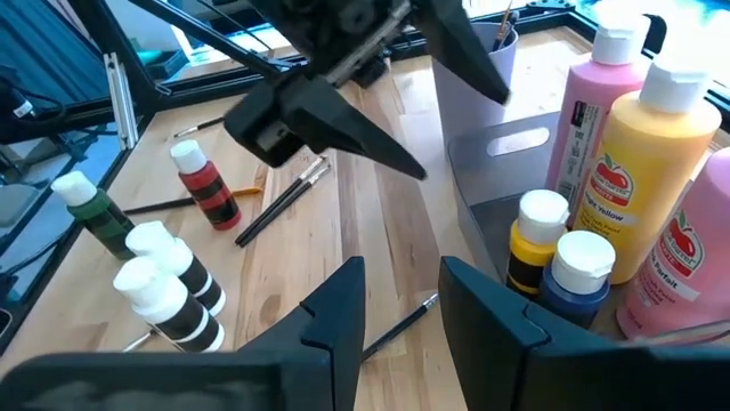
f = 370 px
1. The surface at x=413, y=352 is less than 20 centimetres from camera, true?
No.
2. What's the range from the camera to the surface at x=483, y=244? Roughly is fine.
30 centimetres.
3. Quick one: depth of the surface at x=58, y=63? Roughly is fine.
236 centimetres.
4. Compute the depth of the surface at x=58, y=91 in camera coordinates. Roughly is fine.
233 centimetres.
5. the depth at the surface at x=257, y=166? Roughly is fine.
47 centimetres.
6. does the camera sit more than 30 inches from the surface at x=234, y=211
No.
